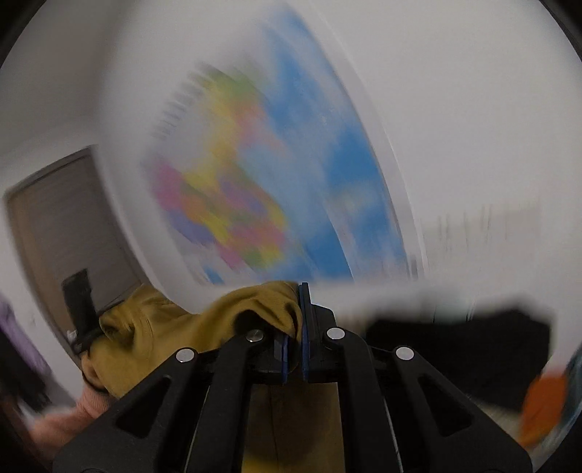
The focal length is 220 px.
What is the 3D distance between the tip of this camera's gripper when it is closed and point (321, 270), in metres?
0.40

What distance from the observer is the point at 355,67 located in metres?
0.28

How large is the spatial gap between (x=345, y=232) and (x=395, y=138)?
0.674ft

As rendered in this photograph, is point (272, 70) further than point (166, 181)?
No

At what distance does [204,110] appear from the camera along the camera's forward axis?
47.0cm

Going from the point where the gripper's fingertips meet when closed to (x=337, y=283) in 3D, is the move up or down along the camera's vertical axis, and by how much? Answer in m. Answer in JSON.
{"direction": "down", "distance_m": 0.068}

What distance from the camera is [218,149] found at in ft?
1.67

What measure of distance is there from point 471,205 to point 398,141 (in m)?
0.16

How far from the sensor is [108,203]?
4.041ft

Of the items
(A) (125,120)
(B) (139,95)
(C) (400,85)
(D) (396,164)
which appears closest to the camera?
(C) (400,85)

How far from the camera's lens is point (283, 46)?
0.31m

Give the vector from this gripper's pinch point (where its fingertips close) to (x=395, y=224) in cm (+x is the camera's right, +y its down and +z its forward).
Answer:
(18.5, -6.2, 24.5)

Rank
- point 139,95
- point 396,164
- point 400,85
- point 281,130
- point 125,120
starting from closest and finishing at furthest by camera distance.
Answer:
1. point 400,85
2. point 396,164
3. point 281,130
4. point 139,95
5. point 125,120

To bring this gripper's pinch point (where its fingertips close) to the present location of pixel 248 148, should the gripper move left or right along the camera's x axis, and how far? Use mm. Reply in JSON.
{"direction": "left", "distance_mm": 97}

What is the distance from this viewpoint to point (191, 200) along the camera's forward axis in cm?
67.3

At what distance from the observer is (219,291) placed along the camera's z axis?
2.830 ft

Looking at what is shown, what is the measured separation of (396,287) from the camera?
1.406 feet

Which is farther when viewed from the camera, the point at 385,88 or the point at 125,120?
the point at 125,120

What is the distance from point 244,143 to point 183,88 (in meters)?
0.28

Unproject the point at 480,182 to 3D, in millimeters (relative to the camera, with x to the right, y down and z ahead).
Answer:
(296, -88, 253)

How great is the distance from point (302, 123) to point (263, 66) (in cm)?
15.2

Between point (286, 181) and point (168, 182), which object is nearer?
point (286, 181)

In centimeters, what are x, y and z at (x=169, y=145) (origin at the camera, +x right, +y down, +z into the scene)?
(-39.5, -30.0, 60.6)

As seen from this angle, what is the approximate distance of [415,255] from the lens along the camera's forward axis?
0.38m

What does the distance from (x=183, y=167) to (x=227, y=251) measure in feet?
0.98

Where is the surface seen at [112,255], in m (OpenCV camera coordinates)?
(-1.260, 0.119, 1.215)

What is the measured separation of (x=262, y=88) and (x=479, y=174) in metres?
0.42
